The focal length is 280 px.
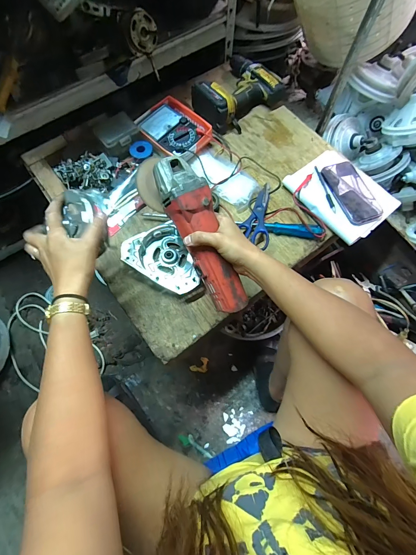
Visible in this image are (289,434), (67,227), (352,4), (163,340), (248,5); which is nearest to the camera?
(67,227)

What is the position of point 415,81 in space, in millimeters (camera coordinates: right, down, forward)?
(523, -495, 701)

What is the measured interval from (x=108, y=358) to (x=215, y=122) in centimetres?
72.3

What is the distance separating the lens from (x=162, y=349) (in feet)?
1.754

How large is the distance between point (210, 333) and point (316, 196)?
18.68 inches

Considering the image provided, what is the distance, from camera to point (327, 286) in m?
0.434

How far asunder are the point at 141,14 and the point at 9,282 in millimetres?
863

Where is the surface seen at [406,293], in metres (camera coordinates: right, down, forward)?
(0.518, 0.042, 0.726)

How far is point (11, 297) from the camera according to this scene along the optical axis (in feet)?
3.041

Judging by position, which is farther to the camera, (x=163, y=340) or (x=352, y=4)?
(x=352, y=4)

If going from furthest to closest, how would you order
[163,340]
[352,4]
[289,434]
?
[352,4], [163,340], [289,434]

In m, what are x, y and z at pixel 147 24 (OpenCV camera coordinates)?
(-0.140, -0.588, 0.646)

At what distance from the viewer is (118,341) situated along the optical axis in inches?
33.61

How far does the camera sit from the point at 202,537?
230mm

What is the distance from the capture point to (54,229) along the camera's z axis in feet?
1.320

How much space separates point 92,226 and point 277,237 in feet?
1.296

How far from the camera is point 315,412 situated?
17.04 inches

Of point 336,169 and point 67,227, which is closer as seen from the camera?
point 67,227

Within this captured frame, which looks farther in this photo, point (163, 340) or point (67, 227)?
point (163, 340)

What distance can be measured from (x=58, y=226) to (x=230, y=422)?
668 mm

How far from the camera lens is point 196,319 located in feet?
1.824

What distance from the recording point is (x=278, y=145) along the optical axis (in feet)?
2.348

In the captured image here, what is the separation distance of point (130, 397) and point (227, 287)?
0.530 meters
